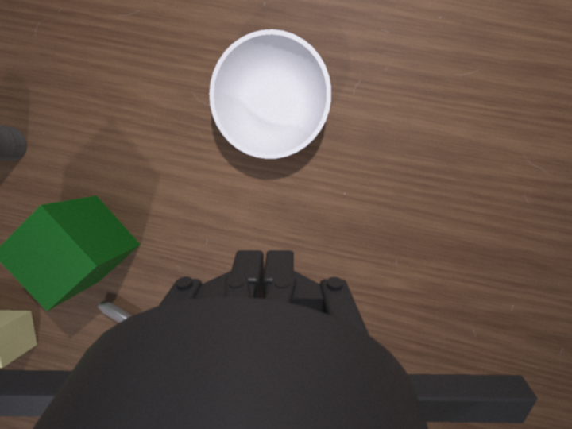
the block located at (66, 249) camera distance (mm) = 218
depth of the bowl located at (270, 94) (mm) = 237
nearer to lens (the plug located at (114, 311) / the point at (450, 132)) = point at (450, 132)
